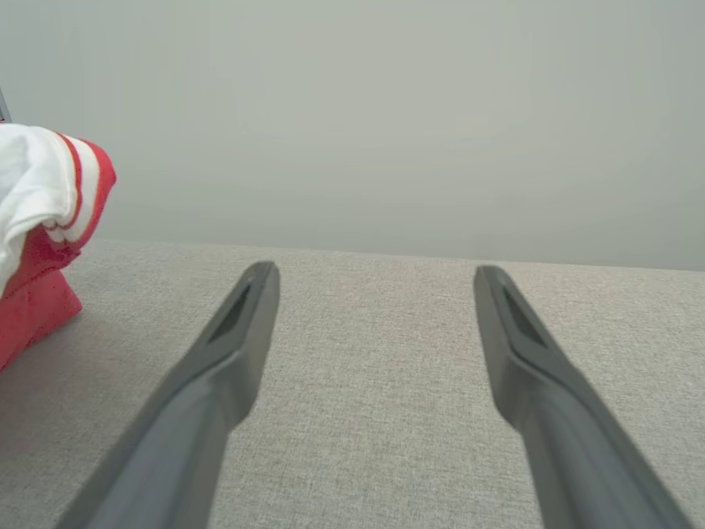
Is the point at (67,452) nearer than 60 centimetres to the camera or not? Yes
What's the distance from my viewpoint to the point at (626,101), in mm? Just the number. 528
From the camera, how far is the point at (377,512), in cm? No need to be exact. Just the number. 23
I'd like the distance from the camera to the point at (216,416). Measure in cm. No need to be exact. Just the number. 8
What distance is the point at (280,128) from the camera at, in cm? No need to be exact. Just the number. 64
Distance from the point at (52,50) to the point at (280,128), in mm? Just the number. 348
